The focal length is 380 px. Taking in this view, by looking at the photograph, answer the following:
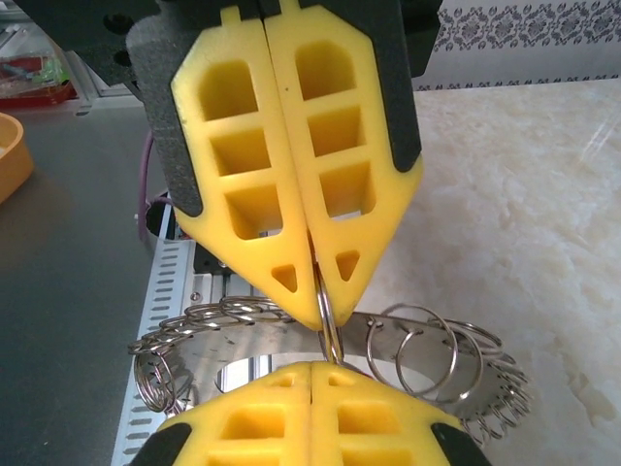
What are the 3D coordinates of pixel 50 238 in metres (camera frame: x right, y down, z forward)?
(-0.310, 0.001, 0.452)

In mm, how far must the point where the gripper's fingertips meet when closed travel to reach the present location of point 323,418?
28

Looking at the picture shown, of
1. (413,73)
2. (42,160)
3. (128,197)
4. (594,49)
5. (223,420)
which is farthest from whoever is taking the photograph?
(594,49)

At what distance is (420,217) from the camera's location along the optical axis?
467 mm

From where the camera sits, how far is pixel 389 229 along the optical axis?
0.08 m

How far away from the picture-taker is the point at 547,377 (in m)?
0.34

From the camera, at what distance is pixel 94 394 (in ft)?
1.10

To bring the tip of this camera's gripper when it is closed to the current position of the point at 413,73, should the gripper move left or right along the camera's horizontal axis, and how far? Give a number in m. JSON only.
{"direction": "right", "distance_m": 0.035}

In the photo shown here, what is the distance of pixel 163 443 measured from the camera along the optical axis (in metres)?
0.06

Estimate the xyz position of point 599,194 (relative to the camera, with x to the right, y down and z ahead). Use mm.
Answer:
(373, -55, 488)

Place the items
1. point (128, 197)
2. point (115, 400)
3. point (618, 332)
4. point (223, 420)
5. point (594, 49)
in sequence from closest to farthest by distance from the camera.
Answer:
point (223, 420)
point (115, 400)
point (618, 332)
point (128, 197)
point (594, 49)

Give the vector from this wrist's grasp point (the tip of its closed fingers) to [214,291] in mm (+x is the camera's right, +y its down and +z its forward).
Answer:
(-102, 22, 310)

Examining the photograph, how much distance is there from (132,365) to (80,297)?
0.11 metres

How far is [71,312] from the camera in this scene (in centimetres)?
38.9

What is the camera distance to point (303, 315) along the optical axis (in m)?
0.08

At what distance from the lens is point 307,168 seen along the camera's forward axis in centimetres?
7.5

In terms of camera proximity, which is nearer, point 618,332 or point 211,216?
point 211,216

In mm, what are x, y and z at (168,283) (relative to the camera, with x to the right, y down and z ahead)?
(-154, 50, 411)

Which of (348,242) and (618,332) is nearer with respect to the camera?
(348,242)

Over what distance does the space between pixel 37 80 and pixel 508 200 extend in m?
0.78

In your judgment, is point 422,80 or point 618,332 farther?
point 422,80

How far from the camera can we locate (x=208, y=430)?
0.204ft

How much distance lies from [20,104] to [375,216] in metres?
0.78

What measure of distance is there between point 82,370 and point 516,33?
0.81 m

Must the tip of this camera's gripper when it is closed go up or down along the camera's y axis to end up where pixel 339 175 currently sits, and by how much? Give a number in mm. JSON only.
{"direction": "up", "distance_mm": 48}

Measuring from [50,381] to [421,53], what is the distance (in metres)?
0.40

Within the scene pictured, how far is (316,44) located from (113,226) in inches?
18.14
